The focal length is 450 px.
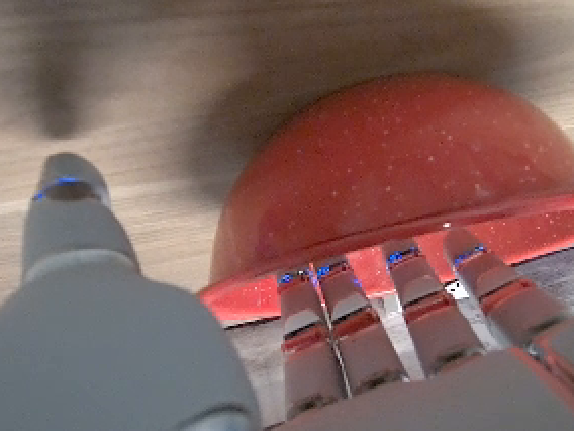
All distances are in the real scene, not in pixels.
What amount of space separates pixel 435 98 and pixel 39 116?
113 mm

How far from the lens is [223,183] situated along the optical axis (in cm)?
20.6

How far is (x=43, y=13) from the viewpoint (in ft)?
0.340

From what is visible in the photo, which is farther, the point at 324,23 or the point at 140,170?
the point at 140,170

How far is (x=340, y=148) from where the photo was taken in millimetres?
113

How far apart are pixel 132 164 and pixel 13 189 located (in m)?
0.045

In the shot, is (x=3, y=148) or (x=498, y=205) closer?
(x=498, y=205)

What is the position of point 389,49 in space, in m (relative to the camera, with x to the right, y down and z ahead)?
(0.030, -0.044, 0.138)

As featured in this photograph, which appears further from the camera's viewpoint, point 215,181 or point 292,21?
point 215,181

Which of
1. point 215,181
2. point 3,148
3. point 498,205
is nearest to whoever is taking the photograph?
point 498,205

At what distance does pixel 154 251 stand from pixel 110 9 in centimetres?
19.6

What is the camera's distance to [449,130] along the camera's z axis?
4.69 inches

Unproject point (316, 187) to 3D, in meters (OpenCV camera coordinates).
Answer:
(0.007, -0.006, 0.109)

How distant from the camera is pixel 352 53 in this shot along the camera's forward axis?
137 millimetres

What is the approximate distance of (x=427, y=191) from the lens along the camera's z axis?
0.102m

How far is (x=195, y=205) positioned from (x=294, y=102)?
0.298 feet

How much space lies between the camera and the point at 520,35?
14.4 centimetres

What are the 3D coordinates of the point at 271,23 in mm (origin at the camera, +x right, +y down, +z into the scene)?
(-3, -43, 119)

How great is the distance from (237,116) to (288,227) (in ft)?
0.200

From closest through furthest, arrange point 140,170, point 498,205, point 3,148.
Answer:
point 498,205
point 3,148
point 140,170

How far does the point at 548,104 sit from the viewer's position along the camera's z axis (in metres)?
0.194

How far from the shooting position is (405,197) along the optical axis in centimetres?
10.1
